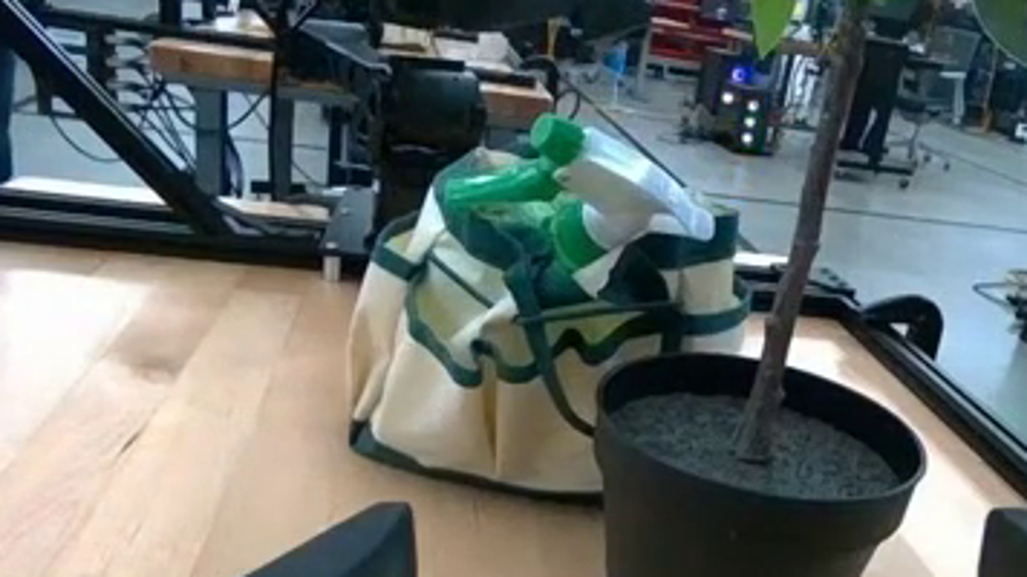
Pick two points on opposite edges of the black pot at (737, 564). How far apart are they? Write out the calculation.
True span ≈ 9.9 cm
Edge pixels: (607, 529), (895, 529)
Span in pixels = 895 - 607 = 288 px
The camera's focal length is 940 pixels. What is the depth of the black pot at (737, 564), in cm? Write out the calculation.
Distance from the camera = focal length × true span / span in pixels = 940 × 9.9 / 288 = 32.3 cm
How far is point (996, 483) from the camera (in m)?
0.539
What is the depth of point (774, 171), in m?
4.707
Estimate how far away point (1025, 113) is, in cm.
483.9
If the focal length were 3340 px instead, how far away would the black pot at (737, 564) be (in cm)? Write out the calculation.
Distance from the camera = focal length × true span / span in pixels = 3340 × 9.9 / 288 = 114.8 cm
